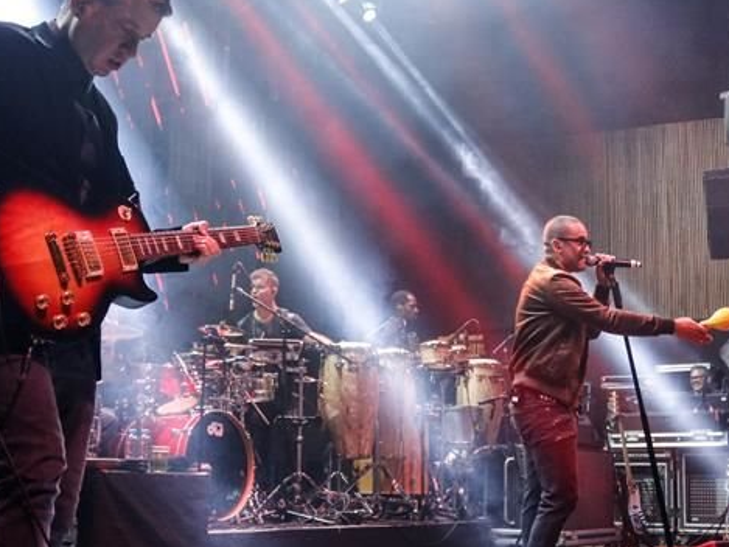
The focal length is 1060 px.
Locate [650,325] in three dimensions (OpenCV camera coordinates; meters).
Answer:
(1.28, 0.23, 4.78)

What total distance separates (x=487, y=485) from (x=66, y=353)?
7556mm

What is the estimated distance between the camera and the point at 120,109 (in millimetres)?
11086

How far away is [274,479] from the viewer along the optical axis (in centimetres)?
885

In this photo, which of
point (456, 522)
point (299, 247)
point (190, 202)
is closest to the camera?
point (456, 522)

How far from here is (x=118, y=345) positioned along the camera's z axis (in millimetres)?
8227

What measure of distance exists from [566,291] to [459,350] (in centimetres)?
486

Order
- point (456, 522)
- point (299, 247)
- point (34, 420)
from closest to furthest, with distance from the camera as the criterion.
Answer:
point (34, 420)
point (456, 522)
point (299, 247)

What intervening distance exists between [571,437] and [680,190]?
1024 centimetres

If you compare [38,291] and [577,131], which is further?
[577,131]

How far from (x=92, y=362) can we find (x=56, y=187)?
0.43 m

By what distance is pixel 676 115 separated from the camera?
14.5m

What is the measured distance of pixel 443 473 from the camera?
10206 mm

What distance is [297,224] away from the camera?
46.5 ft

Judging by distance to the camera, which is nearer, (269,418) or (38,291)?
(38,291)

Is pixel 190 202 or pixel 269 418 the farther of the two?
pixel 190 202

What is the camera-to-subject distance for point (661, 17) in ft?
46.7

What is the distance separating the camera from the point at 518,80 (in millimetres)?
15549

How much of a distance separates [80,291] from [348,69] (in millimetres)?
12631

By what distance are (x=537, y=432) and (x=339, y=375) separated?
14.5 ft

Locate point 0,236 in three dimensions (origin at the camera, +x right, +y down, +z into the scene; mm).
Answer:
(-800, -80, 2338)

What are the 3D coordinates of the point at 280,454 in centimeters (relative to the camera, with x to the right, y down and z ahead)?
(-71, 153, 894)

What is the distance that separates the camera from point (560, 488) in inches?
191
